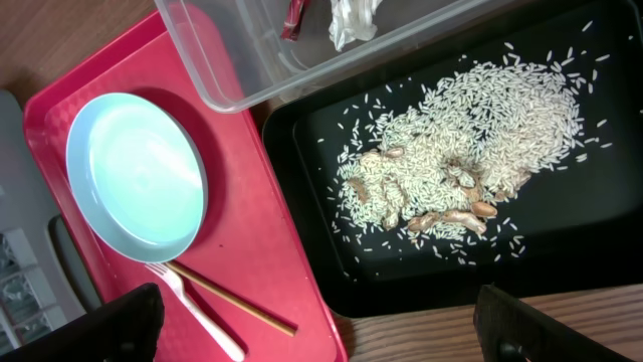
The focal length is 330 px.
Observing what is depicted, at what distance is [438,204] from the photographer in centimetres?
26.6

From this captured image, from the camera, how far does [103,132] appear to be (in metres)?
0.357

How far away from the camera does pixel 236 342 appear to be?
1.238 ft

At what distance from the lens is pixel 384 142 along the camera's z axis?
0.881ft

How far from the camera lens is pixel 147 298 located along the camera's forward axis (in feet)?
0.285

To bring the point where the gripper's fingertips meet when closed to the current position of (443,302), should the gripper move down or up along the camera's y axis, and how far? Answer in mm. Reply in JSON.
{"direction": "down", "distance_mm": 63}

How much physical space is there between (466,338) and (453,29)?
0.845 ft

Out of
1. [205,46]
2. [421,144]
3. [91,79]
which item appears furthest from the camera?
[91,79]

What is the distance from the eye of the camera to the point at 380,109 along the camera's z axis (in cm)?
26.4

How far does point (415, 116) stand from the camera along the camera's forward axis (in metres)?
0.256

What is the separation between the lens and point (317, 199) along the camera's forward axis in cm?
30.1

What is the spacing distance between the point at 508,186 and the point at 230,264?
0.276 meters

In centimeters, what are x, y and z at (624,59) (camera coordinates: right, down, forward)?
(19.8, -7.8, 20.9)

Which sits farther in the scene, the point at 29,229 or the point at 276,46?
the point at 29,229

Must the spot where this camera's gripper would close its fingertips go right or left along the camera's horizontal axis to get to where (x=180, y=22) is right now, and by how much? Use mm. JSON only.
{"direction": "left", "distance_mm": 83}

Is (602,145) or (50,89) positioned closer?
(602,145)

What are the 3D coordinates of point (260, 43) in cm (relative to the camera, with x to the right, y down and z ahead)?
(-4.9, -11.6, 27.6)

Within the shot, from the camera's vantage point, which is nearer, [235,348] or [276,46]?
[276,46]

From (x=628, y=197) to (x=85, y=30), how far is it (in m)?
0.506

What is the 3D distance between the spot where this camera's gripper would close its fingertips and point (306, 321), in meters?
0.269

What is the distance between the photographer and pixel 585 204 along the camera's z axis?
236 millimetres

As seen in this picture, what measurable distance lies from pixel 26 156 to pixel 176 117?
0.745 ft

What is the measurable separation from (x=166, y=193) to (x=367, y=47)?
278 mm

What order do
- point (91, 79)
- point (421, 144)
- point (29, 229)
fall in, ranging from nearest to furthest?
1. point (421, 144)
2. point (91, 79)
3. point (29, 229)

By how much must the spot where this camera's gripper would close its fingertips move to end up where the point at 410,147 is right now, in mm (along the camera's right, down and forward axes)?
(74, -61, 168)

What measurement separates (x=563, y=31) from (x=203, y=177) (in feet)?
1.013

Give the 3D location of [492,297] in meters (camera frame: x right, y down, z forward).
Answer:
(0.046, 0.031, 0.086)
